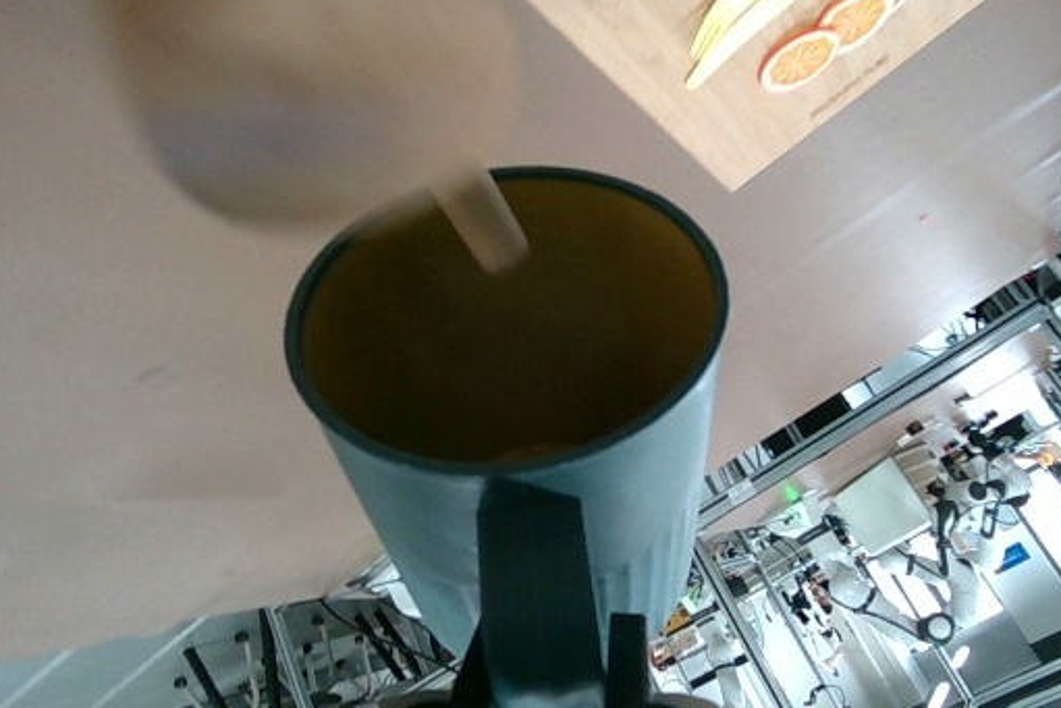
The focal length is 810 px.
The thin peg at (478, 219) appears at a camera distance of 17 centimeters.
